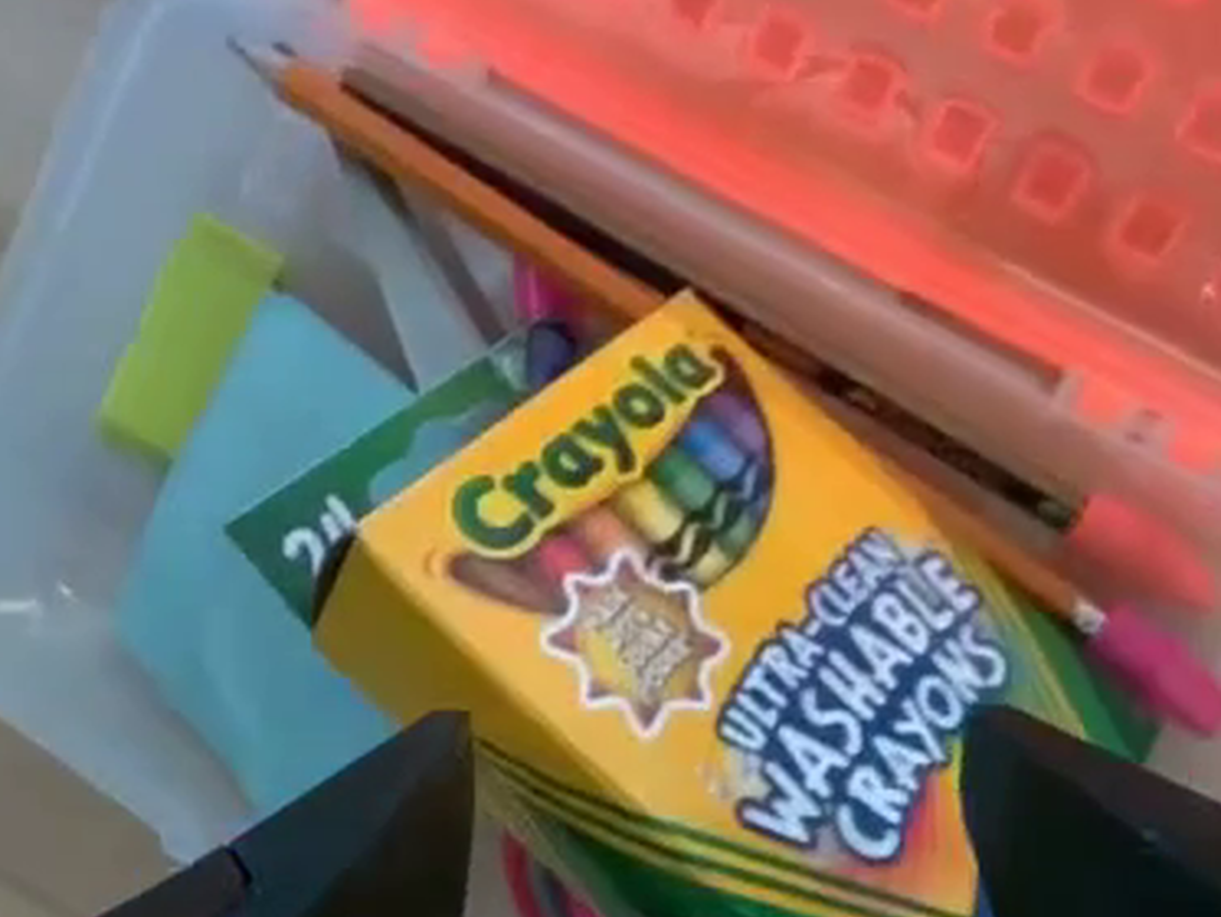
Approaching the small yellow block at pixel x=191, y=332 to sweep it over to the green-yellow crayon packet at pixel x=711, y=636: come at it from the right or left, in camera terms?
Left
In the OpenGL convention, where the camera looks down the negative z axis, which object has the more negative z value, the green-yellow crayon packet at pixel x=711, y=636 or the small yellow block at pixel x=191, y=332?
The small yellow block
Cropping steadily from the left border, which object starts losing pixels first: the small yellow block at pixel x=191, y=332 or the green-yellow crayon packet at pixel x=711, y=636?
The small yellow block
